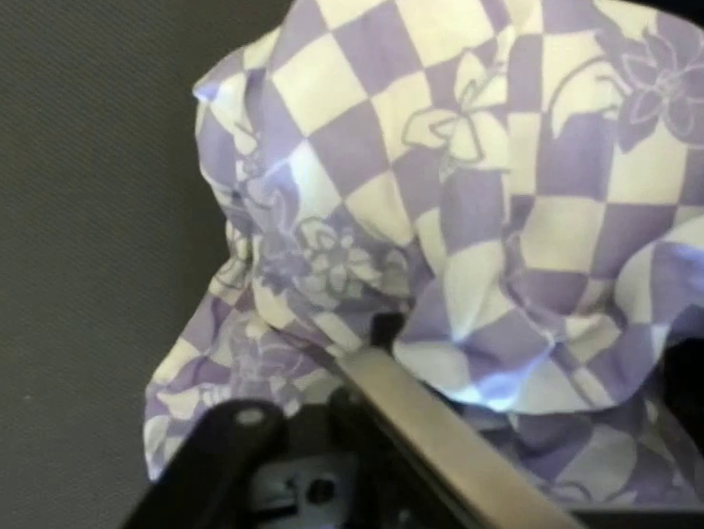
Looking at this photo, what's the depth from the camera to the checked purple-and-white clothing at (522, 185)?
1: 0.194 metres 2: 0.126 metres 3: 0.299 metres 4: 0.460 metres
2
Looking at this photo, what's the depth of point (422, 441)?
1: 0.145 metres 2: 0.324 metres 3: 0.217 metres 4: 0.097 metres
4
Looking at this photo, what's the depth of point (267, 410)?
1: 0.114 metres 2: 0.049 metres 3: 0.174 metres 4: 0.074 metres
1
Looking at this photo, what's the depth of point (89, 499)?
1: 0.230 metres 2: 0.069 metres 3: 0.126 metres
1
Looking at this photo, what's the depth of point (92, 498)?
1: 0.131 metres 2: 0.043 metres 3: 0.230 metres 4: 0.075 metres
3
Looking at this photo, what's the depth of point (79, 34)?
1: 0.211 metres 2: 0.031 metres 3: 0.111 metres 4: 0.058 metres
1
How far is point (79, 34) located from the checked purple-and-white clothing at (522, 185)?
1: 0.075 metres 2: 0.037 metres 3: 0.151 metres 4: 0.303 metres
3
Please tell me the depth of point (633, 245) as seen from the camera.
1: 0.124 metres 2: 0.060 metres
1
